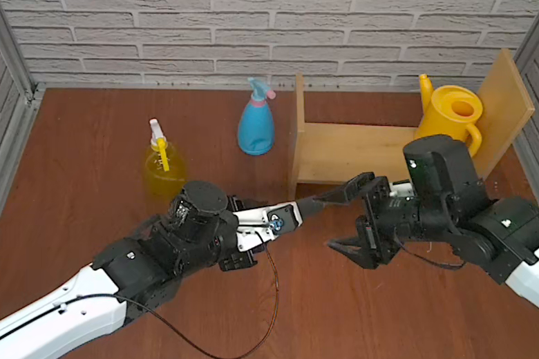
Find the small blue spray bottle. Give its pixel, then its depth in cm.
(255, 130), 105.4 cm
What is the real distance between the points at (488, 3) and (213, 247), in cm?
83.9
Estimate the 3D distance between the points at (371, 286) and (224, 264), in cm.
35.3
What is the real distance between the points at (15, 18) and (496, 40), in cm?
109.9
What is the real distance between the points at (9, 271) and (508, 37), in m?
1.171
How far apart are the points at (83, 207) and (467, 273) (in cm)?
76.0
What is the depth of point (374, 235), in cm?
63.5
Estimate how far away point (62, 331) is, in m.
0.481
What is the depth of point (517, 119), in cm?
82.1
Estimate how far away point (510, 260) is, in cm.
49.3
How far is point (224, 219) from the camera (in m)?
0.571
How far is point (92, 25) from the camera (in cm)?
113.6
